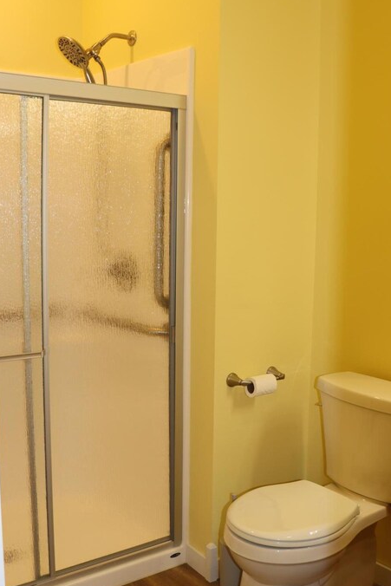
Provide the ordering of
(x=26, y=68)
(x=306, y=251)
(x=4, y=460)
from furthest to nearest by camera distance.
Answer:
(x=26, y=68), (x=306, y=251), (x=4, y=460)

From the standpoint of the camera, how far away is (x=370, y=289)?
2479 mm

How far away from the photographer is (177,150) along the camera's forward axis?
251cm

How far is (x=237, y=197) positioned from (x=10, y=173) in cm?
81

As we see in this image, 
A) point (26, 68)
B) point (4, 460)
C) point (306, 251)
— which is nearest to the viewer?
point (4, 460)

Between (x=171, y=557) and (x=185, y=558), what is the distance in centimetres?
7

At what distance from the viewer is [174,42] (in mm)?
2559

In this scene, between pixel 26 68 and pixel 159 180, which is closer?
pixel 159 180

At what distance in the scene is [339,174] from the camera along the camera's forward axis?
2.59 metres

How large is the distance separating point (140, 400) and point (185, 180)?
866 millimetres

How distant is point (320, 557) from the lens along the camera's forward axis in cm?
198

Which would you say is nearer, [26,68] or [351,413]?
[351,413]

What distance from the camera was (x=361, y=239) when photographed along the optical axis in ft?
8.23

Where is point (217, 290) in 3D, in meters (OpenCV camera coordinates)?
(0.08, -0.01, 2.44)

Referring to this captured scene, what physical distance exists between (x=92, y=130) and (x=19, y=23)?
1.16m

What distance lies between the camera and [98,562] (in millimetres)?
2502

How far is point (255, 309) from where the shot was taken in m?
2.55

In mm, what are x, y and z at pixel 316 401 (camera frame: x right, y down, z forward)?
(502, 453, 2726)

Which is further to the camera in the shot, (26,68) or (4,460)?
(26,68)

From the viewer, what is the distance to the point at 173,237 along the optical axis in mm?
2540

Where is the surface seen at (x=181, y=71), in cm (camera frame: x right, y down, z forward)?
(-5, -84, 251)

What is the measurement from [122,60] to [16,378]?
151cm

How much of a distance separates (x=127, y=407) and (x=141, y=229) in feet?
2.24
